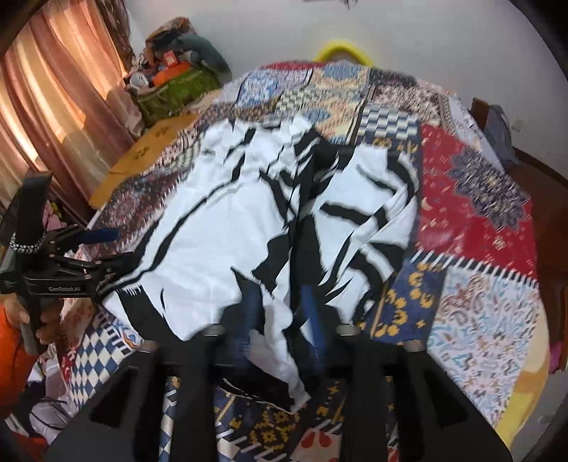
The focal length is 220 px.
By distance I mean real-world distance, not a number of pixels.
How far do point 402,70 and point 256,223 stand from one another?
1410mm

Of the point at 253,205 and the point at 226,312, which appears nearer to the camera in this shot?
the point at 226,312

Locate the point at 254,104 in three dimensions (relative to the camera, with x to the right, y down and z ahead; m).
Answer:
(-0.063, -0.373, 0.542)

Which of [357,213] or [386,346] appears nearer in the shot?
[386,346]

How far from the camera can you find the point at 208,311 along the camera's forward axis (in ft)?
0.482

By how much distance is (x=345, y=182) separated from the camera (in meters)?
0.203

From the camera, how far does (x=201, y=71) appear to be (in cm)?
124.5

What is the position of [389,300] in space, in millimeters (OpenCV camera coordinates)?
(92, 52, 156)

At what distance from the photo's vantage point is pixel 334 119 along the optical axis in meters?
0.299

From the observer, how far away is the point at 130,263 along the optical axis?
7.44 inches

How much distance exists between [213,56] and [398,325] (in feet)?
5.919

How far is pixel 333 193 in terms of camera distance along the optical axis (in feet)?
0.663

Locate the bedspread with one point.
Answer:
(479, 248)

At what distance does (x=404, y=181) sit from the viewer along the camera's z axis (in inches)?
6.69

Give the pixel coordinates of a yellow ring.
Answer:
(342,53)

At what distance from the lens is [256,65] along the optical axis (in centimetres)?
123.4

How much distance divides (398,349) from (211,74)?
74.71 inches

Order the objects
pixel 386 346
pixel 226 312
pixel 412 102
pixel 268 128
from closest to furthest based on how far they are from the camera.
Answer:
pixel 386 346, pixel 226 312, pixel 268 128, pixel 412 102

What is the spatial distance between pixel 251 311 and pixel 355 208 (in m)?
0.130
